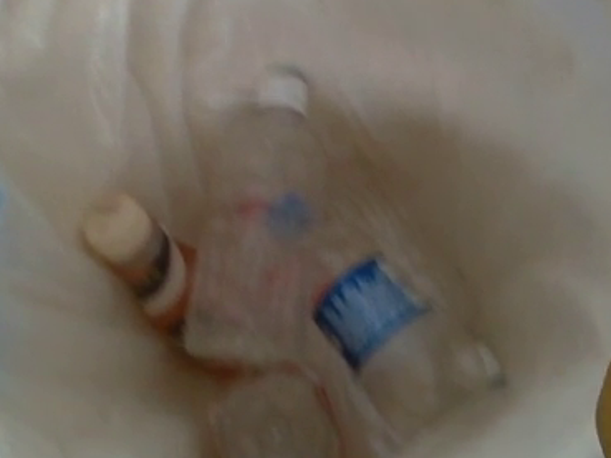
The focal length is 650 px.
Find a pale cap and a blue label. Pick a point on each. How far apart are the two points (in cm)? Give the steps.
Pale cap: pixel (136, 245), depth ~ 34.5 cm
Blue label: pixel (363, 308), depth ~ 35.0 cm
Gap across the image ~ 12.5 cm
Depth gap = 35.0 - 34.5 = 0.5 cm
Total distance = sqrt(gap across the image**2 + depth gap**2) = sqrt(12.5**2 + 0.5**2) = 12.5 cm
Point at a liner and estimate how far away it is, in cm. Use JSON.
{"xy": [537, 4], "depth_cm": 25.2}
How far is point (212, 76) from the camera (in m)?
0.365
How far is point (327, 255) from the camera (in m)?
0.373
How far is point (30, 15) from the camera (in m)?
0.268
